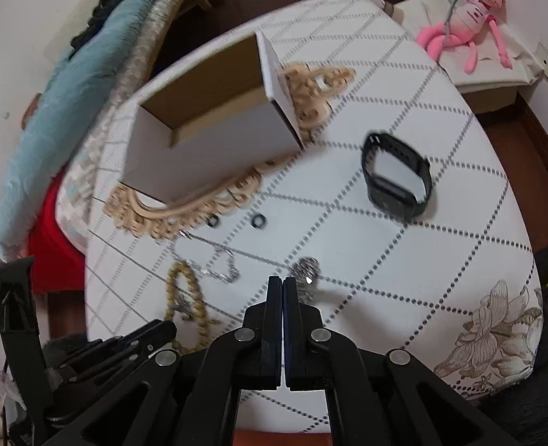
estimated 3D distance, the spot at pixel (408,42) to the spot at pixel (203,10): 218.4 cm
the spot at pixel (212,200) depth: 25.2 cm
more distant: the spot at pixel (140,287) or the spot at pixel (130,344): the spot at pixel (140,287)
